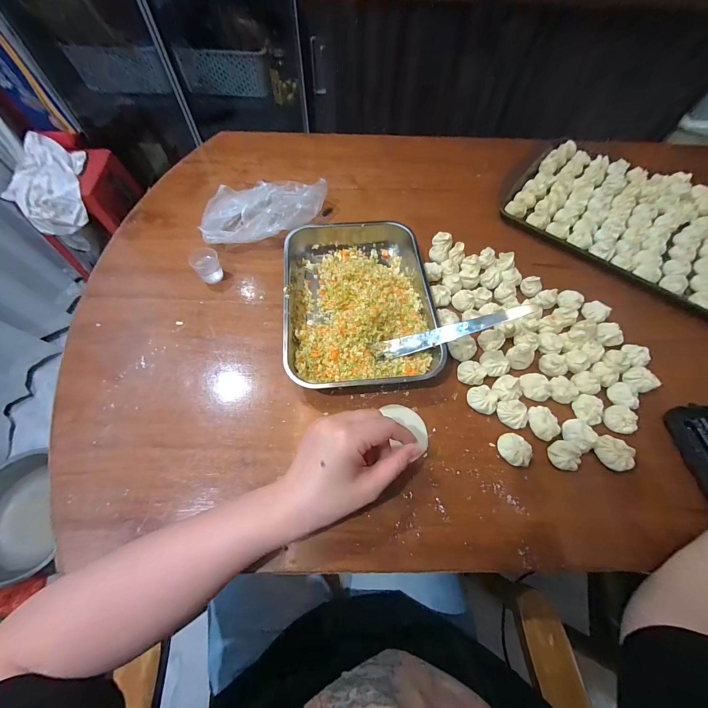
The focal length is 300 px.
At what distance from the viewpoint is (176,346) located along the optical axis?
38.6cm

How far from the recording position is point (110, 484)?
30.9 cm

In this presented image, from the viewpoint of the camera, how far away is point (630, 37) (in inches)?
45.89

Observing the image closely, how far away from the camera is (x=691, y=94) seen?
1.19 m

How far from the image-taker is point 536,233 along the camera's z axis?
49.0 cm

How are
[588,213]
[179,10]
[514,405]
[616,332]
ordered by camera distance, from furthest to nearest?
[179,10], [588,213], [616,332], [514,405]

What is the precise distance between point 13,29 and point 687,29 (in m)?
2.32

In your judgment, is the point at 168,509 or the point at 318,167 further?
the point at 318,167

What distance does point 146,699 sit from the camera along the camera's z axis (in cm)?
35.1

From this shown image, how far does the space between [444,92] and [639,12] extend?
0.73 m

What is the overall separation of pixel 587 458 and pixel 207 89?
1.60 meters

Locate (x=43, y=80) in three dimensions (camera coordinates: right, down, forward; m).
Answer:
(-1.121, -0.987, 1.082)

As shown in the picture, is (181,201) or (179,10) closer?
(181,201)

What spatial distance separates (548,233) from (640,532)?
41.6cm

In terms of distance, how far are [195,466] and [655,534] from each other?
0.48 metres

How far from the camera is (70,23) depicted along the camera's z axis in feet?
3.61

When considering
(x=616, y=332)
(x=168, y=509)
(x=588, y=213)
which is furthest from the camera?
(x=588, y=213)

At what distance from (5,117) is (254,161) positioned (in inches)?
51.15

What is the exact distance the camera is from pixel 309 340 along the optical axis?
0.36 m

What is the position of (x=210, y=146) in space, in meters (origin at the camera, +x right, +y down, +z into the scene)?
(-0.288, -0.416, 0.600)

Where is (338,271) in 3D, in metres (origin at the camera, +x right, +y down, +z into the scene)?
(-0.021, -0.117, 0.424)

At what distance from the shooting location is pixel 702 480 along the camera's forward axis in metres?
0.32

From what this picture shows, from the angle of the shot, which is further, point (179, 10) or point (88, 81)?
point (88, 81)
